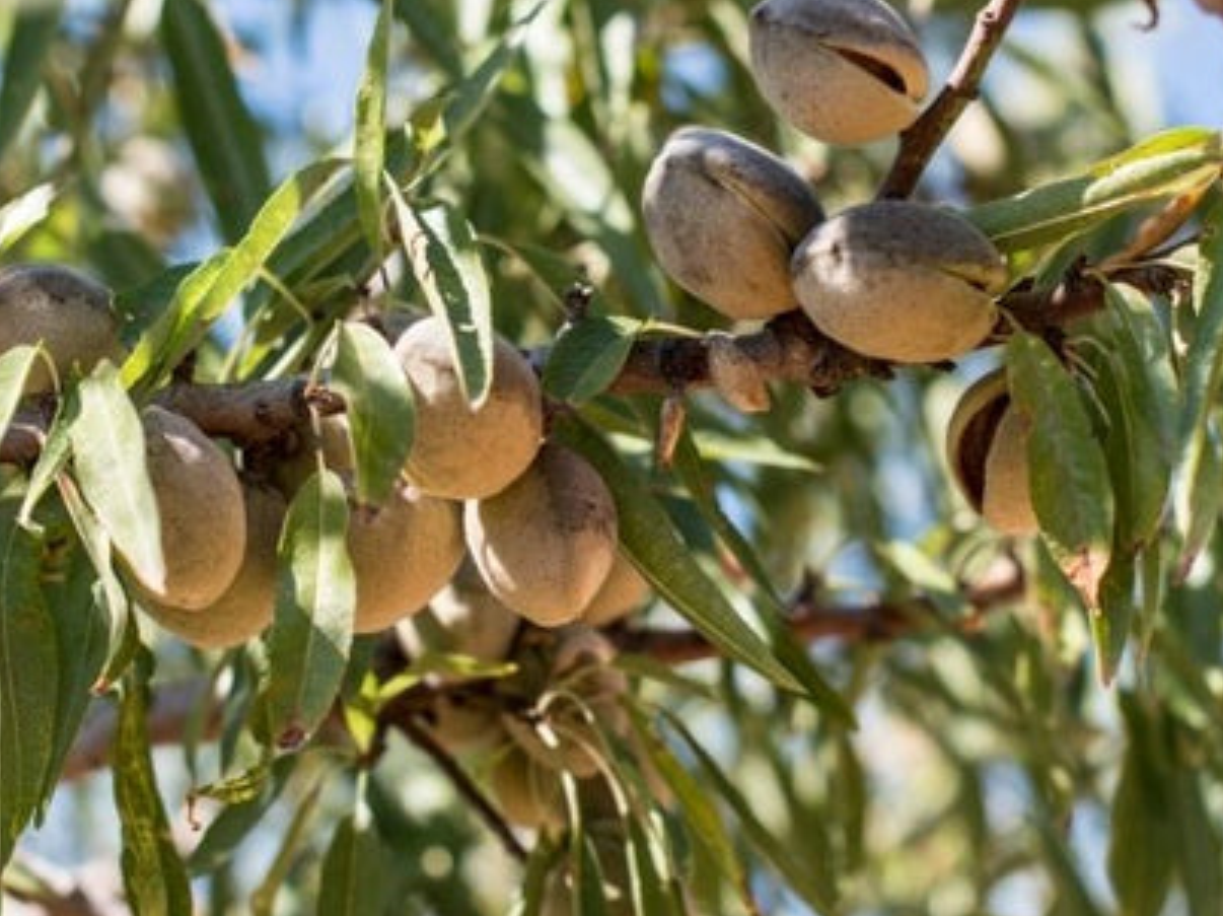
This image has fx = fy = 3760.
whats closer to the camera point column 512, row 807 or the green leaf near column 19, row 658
The green leaf near column 19, row 658

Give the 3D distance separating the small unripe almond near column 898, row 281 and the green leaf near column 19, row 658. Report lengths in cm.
Roughly 17.1 cm

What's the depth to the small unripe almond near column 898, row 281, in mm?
Roughly 667 mm

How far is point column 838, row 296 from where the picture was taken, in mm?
Roughly 675 mm

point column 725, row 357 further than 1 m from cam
No

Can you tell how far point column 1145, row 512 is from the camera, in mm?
Roughly 678 mm

